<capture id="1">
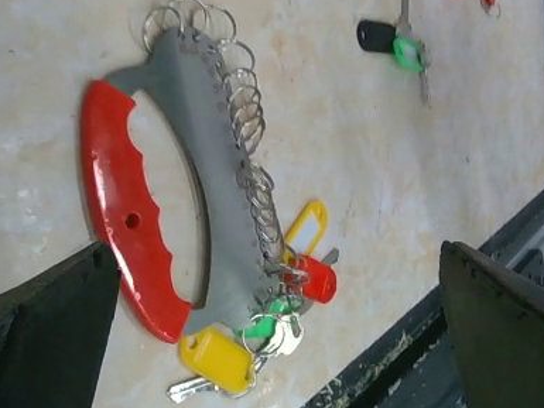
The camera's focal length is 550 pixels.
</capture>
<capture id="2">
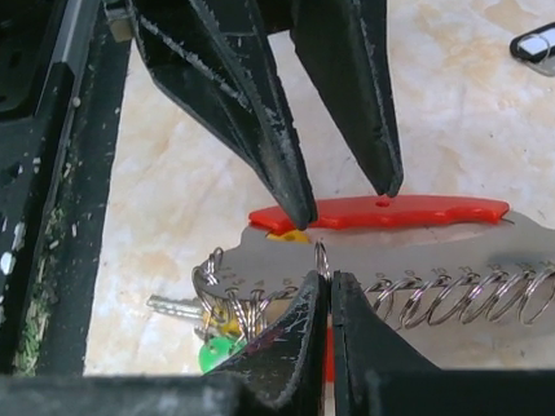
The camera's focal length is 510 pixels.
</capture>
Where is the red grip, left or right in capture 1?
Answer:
left
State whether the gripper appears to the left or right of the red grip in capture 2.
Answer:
left
